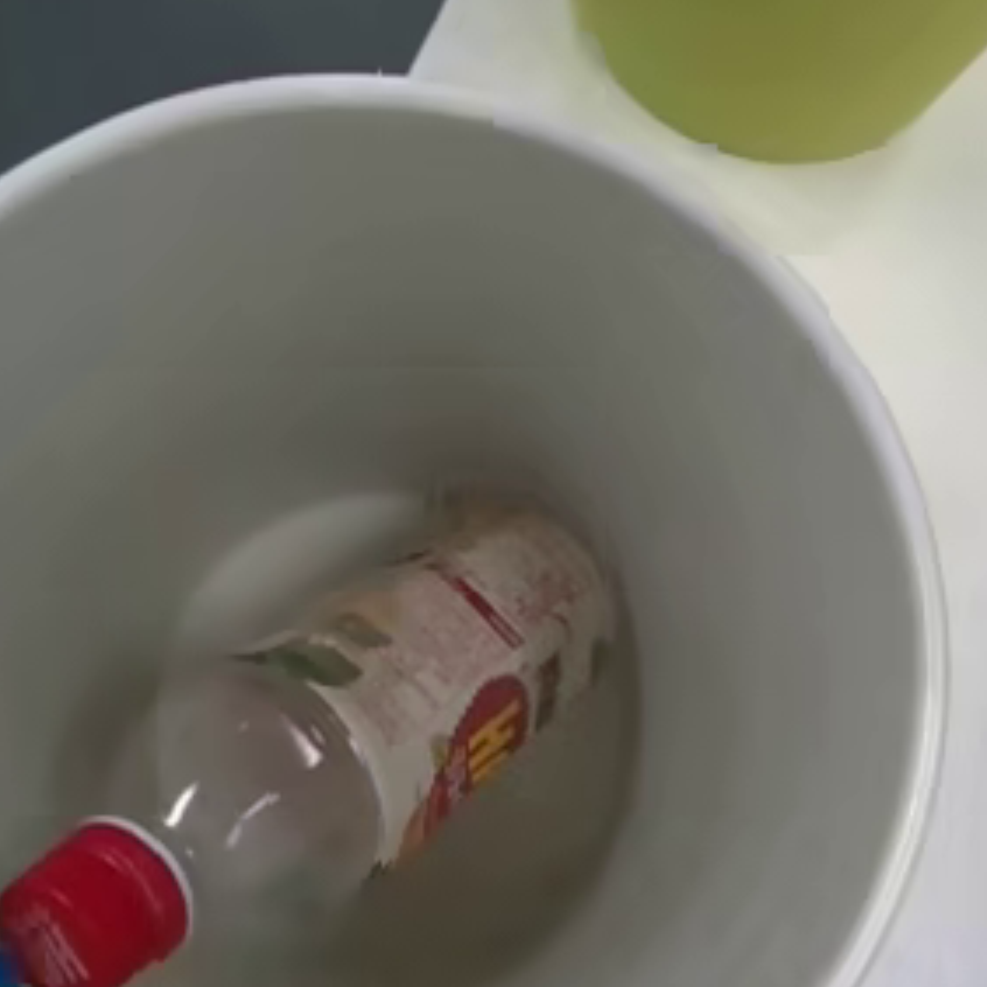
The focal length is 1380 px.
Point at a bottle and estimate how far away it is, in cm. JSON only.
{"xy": [285, 782], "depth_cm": 30.2}
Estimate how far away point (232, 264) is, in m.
0.298
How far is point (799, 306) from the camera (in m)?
0.251
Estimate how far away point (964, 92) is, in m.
0.519
